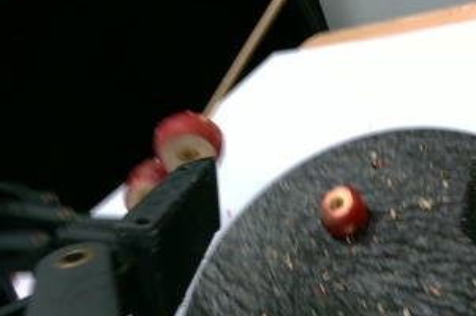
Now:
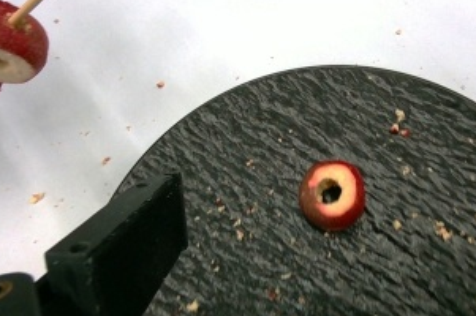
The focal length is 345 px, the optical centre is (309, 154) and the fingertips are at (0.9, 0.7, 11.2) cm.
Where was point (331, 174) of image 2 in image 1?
[335, 193]
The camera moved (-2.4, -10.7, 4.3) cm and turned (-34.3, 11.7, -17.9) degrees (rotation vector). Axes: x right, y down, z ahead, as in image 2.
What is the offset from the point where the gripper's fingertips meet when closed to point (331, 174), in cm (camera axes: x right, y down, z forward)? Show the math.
Match in image 1: (335, 193)
Lens distortion: small
Corrected for the turn = (335, 193) rotated by (34.3, -11.7, 17.9) degrees = (283, -31)
Disparity in y = -31 - 174 = -205 px
Pixels from centre = -31 - 154 = -185 px
Depth = (focal length * move down - pixels from centre * move ahead) / disparity = (345 * (-10.7) - (-185) * 4.3) / (-205) = (-3691.5 - (-795.5)) / (-205) = -2896 / (-205) = 14.1 cm
Right of the camera = (x - centre x) * depth / focal length = (331 - 309) * 14.1 / 345 = 0.9 cm
Down from the camera = (y - centre y) * depth / focal length = (174 - 154) * 14.1 / 345 = 0.8 cm
Offset = (right, down, depth) - fingertips = (0.9, 0.8, 14.1) - (0.9, 0.7, 11.2) = (0.0, 0.1, 2.9) cm
Between the fingers? no
